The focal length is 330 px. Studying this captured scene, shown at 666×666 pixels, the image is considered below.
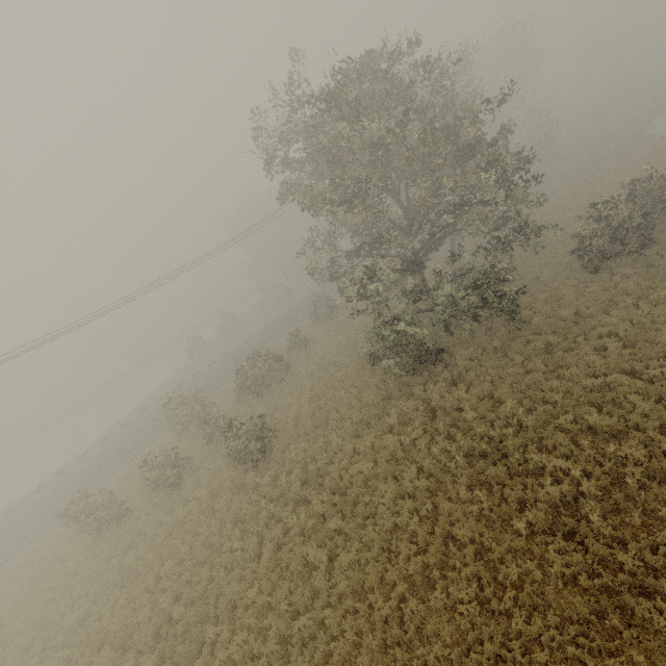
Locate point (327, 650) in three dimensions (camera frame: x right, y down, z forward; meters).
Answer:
(-0.16, 8.99, 9.41)

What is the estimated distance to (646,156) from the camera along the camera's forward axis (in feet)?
92.6

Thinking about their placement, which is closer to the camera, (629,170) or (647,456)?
(647,456)

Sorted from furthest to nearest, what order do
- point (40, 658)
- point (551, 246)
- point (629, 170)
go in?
1. point (629, 170)
2. point (551, 246)
3. point (40, 658)

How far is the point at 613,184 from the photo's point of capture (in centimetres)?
2723

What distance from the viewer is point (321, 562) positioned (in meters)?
11.8

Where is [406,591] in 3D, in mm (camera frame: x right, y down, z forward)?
(2151, 7584, 9766)

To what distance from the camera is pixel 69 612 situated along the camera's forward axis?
15383 mm

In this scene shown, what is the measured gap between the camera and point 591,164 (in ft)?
112

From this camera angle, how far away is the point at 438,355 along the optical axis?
59.3 ft

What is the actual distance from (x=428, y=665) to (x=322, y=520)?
5835 mm

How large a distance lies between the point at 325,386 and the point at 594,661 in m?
16.2

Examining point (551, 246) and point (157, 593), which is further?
point (551, 246)

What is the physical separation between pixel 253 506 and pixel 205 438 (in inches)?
326

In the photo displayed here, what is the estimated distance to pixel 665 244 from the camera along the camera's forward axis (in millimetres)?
17875

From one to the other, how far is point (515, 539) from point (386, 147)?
13379mm

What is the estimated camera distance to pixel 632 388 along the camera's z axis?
37.4 ft

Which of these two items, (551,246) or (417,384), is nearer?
(417,384)

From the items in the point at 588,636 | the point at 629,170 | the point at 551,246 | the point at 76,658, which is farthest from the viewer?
the point at 629,170
